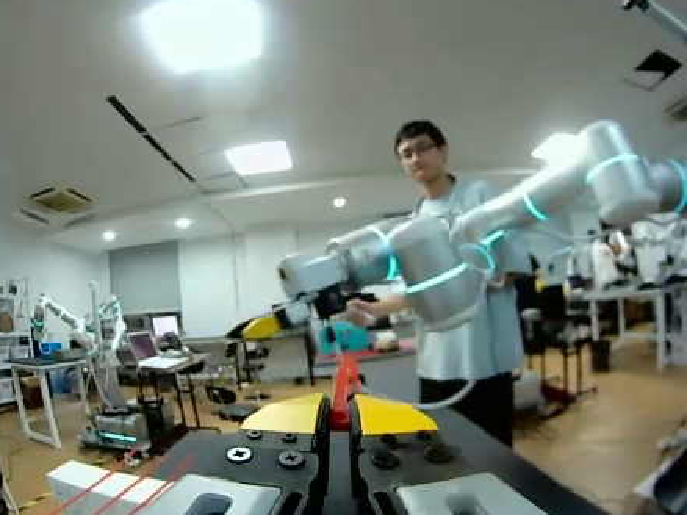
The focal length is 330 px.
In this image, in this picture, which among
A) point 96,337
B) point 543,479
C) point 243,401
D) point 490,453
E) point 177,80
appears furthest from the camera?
point 243,401

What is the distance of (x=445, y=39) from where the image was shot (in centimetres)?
178.4

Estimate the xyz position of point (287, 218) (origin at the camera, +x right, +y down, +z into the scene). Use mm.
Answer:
(-817, -566, 4748)

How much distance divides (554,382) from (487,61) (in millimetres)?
2837

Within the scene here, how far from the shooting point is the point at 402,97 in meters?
2.463

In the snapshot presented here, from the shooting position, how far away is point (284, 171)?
11.773ft

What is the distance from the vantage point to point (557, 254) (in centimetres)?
424.2

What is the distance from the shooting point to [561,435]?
5.160ft

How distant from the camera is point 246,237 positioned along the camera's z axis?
15.452 ft

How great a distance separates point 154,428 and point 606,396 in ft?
11.971

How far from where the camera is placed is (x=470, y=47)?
1842 mm

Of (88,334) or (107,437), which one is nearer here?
(107,437)

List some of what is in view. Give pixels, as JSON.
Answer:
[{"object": "red tape", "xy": [345, 392]}]

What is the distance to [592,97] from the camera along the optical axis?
232.2 cm

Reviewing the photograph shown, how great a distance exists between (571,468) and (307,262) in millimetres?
1812

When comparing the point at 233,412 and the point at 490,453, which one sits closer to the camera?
the point at 490,453

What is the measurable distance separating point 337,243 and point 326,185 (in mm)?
3474

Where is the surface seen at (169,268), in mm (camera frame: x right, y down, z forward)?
(-2695, 176, 4657)
